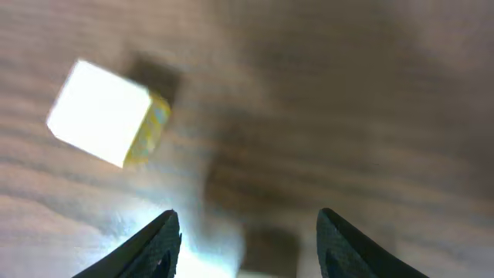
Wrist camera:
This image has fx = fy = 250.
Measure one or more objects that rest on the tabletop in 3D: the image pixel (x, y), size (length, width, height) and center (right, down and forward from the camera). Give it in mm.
white and yellow box: [116, 120]; [37, 33, 32]; [-59, -9, 115] mm

